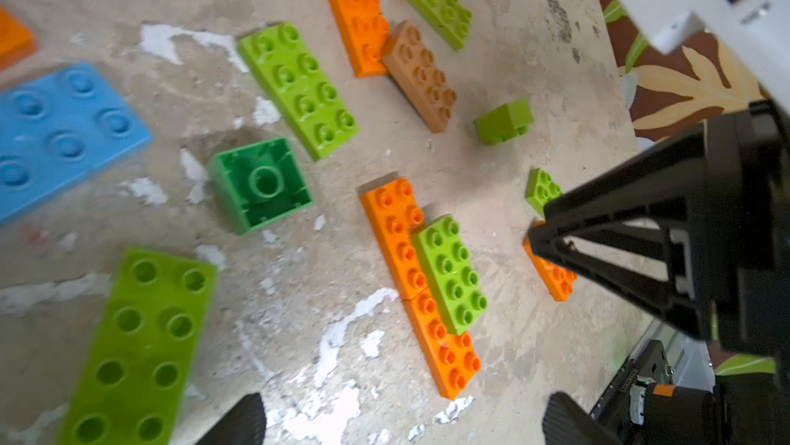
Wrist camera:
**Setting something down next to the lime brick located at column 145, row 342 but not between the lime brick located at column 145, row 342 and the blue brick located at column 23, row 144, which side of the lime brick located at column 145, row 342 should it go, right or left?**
Right.

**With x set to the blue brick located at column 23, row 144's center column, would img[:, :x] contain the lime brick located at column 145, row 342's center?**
No.

